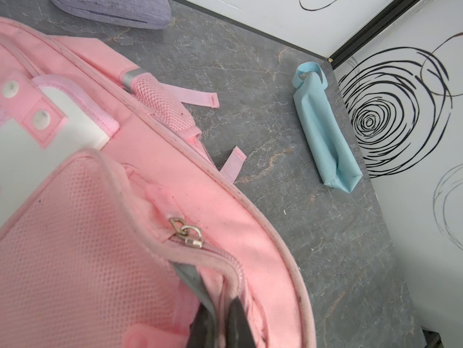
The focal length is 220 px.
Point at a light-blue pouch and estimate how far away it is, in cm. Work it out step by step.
Location: (337, 165)
Endpoints: (299, 65), (347, 192)
Size in pixels = sqrt((347 - 299)^2 + (192 - 65)^2) = 136 px
Real size ≈ 26.7 cm
Distance from the camera = focal length * real size / size in pixels = 220 * 26.7 / 136 = 43.2 cm
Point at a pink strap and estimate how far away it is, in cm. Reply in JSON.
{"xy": [195, 97], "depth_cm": 36.1}
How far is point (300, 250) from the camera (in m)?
0.380
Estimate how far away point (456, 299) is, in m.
0.489
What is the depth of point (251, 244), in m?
0.117
